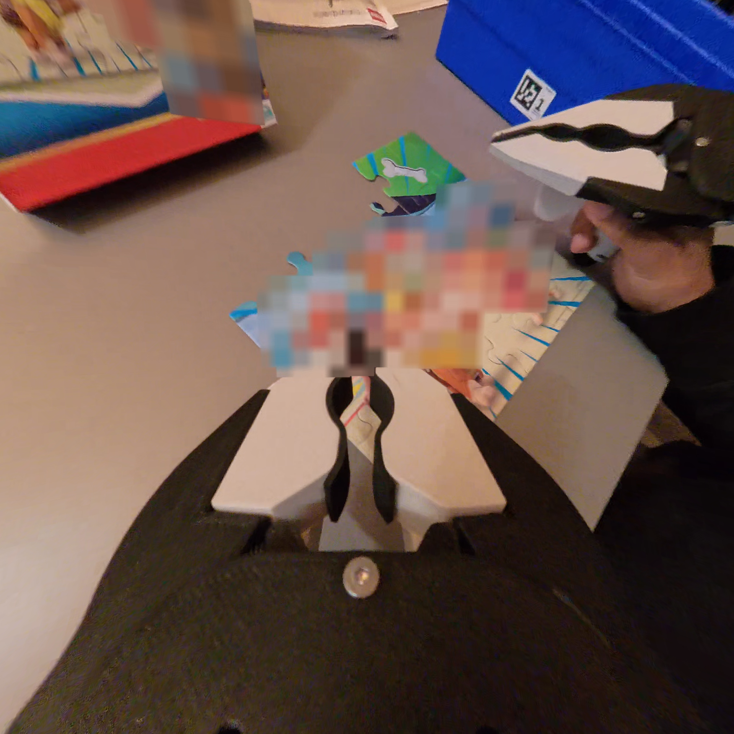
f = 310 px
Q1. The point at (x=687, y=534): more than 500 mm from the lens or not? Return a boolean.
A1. false

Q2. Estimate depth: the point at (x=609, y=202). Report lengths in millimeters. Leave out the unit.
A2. 188

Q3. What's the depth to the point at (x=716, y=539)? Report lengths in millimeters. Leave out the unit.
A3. 196

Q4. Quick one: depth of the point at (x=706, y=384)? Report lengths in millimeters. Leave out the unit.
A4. 249

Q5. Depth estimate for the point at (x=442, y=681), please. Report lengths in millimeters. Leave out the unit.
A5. 40

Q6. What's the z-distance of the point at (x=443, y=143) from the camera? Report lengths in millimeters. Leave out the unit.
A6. 317

